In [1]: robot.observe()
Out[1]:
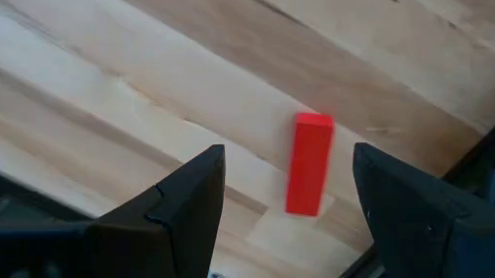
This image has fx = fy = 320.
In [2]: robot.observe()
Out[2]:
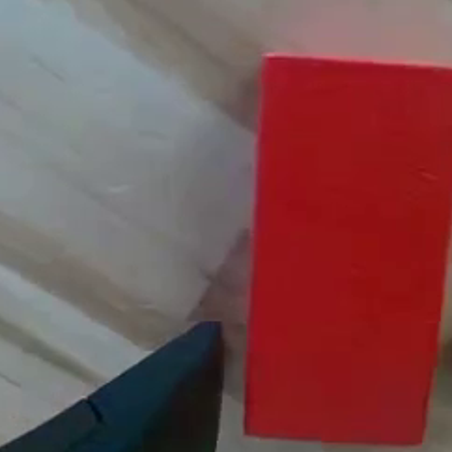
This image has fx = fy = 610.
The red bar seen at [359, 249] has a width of 2.9 cm.
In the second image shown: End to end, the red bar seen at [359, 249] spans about 6.0 cm.
